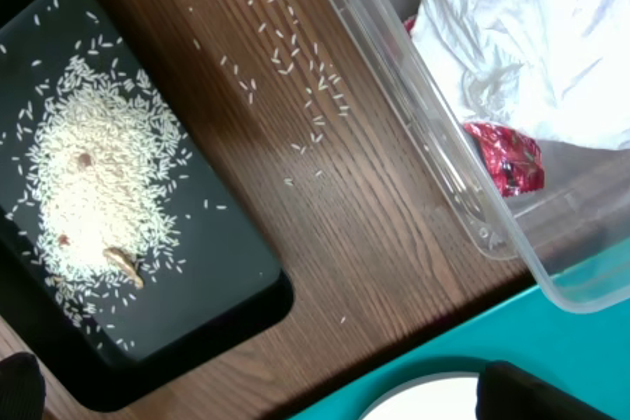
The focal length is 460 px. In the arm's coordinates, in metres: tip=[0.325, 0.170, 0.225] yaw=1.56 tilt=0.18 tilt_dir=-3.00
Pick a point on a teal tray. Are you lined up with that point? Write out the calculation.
Teal tray: at (623, 356)
Going straight down, the gripper lands at: (271, 173)
Offset right in the picture ≈ 0.271 m
Offset up in the picture ≈ -0.135 m
Picture right, in the arm's axes = (cos(yaw), sin(yaw)) = (cos(1.56), sin(1.56)) = (0.011, 1.000)
Picture up, in the arm's axes = (-sin(yaw), cos(yaw)) = (-1.000, 0.011)
Move = offset right × picture right + offset up × picture up = 0.271 × (0.011, 1.000) + (-0.135) × (-1.000, 0.011) = (0.138, 0.270) m
Goal = tip + move = (0.325, 0.170) + (0.138, 0.270) = (0.463, 0.440) m
Length of the move = √(0.138² + 0.270²) = 0.303 m
Lined up (within 0.02 m)? 0.303 ≥ 0.02, so no
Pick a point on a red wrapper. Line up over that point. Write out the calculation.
Red wrapper: at (511, 152)
Going straight down, the gripper lands at: (271, 173)
Offset right in the picture ≈ 0.150 m
Offset up in the picture ≈ 0.021 m
Picture right, in the arm's axes = (cos(yaw), sin(yaw)) = (cos(1.56), sin(1.56)) = (0.011, 1.000)
Picture up, in the arm's axes = (-sin(yaw), cos(yaw)) = (-1.000, 0.011)
Move = offset right × picture right + offset up × picture up = 0.150 × (0.011, 1.000) + 0.021 × (-1.000, 0.011) = (-0.019, 0.150) m
Goal = tip + move = (0.325, 0.170) + (-0.019, 0.150) = (0.306, 0.320) m
Length of the move = √((-0.019)² + 0.150²) = 0.151 m
Lined up already (within 0.02 m)? 0.151 ≥ 0.02, so no
